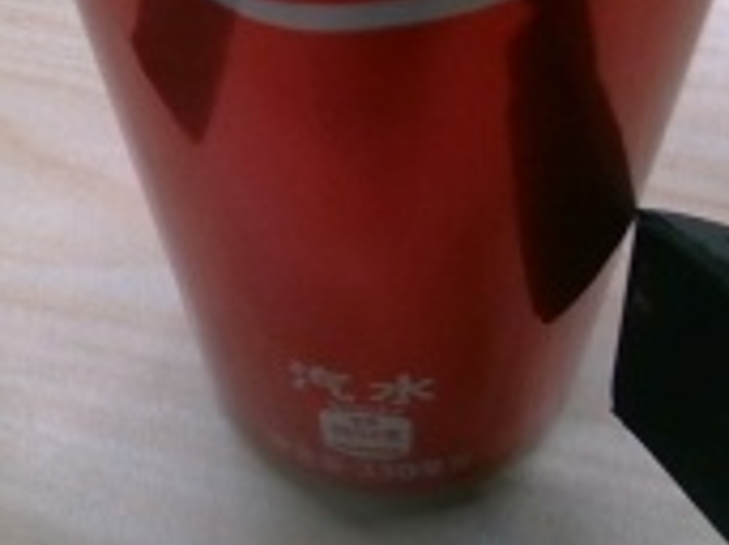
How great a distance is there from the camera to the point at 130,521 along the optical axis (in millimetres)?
137

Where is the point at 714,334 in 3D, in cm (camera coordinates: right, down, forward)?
(3.1, 0.5, 9.0)

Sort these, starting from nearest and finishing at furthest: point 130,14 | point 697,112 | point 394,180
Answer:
point 130,14, point 394,180, point 697,112

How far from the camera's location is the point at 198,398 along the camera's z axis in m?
0.148

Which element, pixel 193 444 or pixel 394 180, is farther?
pixel 193 444

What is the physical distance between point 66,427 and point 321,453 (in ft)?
0.163

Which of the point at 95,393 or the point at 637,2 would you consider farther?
the point at 95,393

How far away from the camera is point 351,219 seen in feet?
0.298

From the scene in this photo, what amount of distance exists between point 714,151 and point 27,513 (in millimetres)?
133

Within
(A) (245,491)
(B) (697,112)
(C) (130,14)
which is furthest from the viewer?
(B) (697,112)

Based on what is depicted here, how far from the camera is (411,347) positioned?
88 millimetres

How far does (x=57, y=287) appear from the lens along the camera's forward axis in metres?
0.157

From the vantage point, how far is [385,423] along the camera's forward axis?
0.348 feet

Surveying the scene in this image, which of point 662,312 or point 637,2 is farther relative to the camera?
point 662,312

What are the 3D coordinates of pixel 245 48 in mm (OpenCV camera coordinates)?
(-8, -15, 63)

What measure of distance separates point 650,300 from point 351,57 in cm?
5.1

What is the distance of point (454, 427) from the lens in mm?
102

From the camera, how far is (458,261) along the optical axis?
0.262ft

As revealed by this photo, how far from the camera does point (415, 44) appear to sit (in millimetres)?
61

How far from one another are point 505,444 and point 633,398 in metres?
0.033

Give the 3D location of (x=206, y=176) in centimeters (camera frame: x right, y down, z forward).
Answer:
(-1.5, -0.9, 8.4)

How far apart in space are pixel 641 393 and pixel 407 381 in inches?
1.05

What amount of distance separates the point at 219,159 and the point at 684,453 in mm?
53
